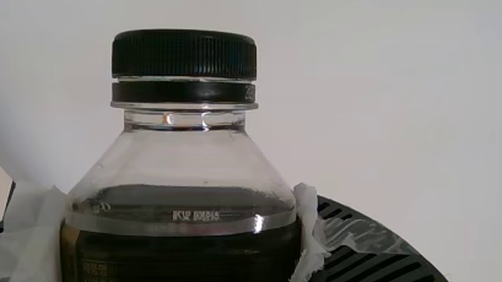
Length of the black cap at (144, 53) (longest side), in cm? -> 3.2
What's the camera's distance to the bottle at (182, 237), in cm? -> 9.5
Range to the black cap at (144, 53), in cm? -> 10.3
